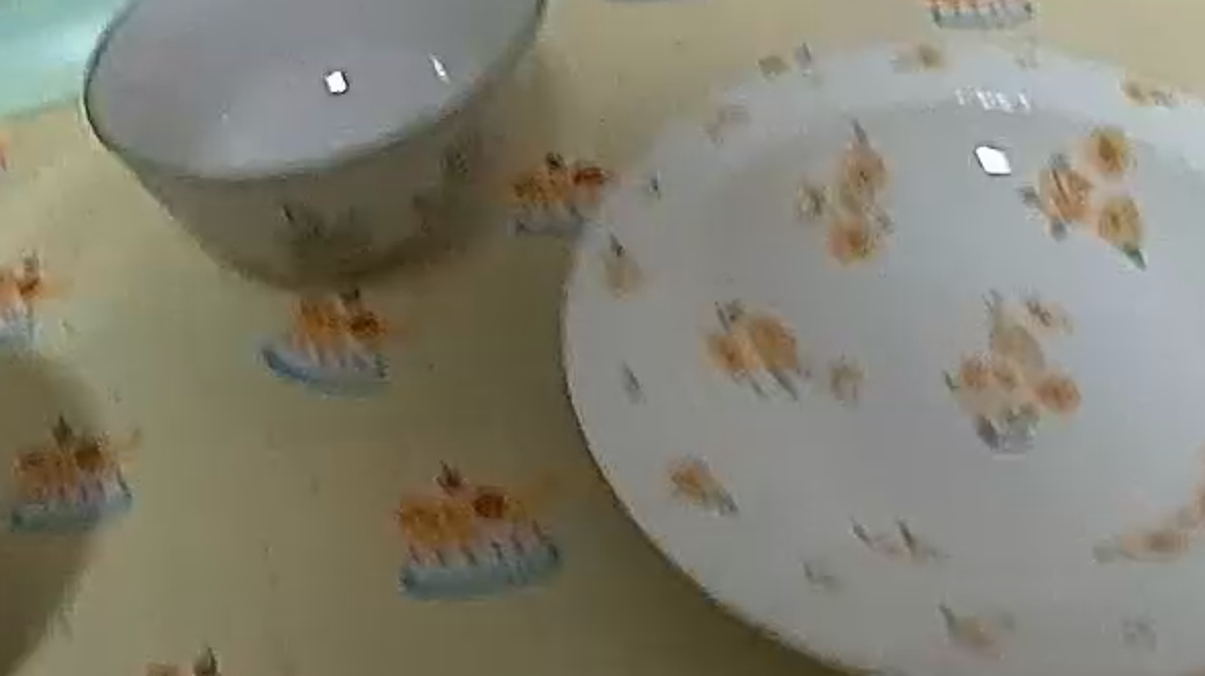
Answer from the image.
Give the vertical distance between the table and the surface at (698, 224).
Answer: roughly 1.1 inches
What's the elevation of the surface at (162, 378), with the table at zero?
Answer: roughly 0.0 inches
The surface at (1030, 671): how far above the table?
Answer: roughly 1.3 inches
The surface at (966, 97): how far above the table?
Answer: roughly 1.1 inches
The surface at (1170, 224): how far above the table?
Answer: roughly 0.7 inches
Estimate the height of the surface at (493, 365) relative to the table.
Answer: roughly 0.0 inches
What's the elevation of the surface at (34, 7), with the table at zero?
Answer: roughly 0.8 inches
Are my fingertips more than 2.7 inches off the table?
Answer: yep
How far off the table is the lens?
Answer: roughly 9.7 inches
